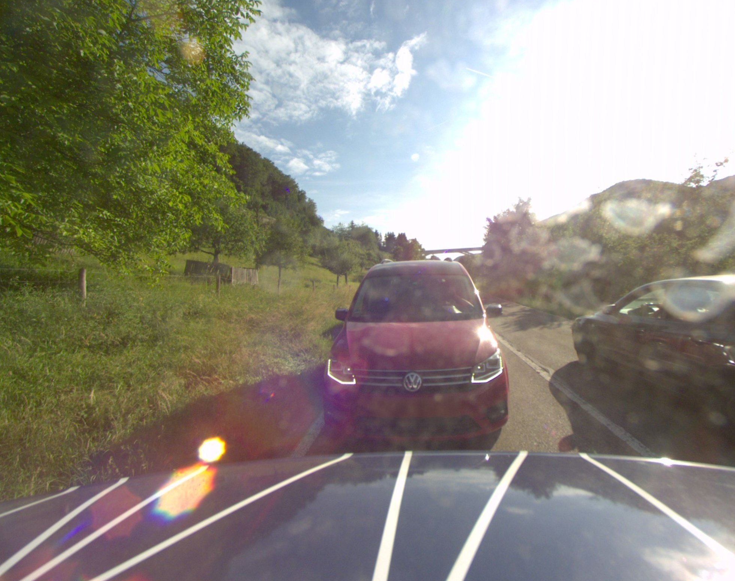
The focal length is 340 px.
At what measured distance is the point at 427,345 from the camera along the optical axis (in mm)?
3288

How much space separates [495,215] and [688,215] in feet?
56.2

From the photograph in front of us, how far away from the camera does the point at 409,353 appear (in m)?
3.09

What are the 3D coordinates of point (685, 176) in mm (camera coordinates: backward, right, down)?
(-16603, 17650, -6303)

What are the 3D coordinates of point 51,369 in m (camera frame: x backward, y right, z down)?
(-4.90, -3.93, 0.99)

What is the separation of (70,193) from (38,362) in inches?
159

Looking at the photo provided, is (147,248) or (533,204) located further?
(533,204)

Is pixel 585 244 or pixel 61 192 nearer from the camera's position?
pixel 61 192

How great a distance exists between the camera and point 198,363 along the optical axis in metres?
5.48

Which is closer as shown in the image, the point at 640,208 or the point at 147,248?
the point at 147,248

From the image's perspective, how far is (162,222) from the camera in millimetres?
8451

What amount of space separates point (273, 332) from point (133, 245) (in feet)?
11.3

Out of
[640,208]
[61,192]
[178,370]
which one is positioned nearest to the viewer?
[178,370]

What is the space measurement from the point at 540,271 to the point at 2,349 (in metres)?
25.3

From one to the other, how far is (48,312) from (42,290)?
299 cm

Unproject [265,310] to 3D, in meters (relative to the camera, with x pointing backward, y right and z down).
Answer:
(-10.26, -2.83, 0.57)

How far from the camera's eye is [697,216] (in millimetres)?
16251

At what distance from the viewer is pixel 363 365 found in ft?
10.0

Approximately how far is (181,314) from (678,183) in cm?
2402

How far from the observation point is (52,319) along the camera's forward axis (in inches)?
240

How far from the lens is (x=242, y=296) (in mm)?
12370

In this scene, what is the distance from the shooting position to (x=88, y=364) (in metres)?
5.65

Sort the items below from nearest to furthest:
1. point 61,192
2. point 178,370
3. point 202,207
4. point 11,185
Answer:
point 11,185, point 178,370, point 61,192, point 202,207
